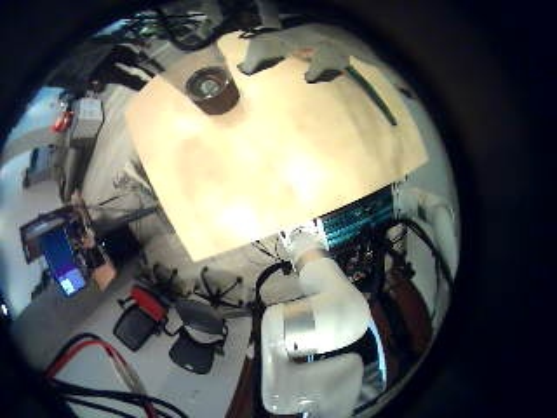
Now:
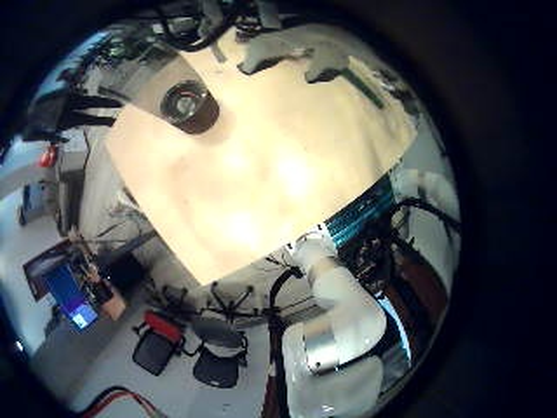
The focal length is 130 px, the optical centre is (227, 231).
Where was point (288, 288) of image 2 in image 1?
[275, 284]
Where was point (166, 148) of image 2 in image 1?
[183, 125]
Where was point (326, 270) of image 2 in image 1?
[315, 259]
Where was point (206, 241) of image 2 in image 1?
[205, 217]
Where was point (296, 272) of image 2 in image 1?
[286, 266]
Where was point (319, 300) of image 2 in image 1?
[304, 287]
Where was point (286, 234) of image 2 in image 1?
[282, 221]
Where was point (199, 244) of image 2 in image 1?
[197, 220]
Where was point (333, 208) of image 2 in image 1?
[333, 204]
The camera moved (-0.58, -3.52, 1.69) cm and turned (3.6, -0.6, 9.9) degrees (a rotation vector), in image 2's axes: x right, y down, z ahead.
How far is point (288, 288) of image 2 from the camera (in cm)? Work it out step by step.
In image 1: (275, 284)
Lens distortion: too large to triangulate
Depth ≈ 127.9 cm
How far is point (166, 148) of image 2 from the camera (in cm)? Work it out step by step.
In image 1: (183, 125)
Lens distortion: too large to triangulate
Depth ≈ 31.5 cm
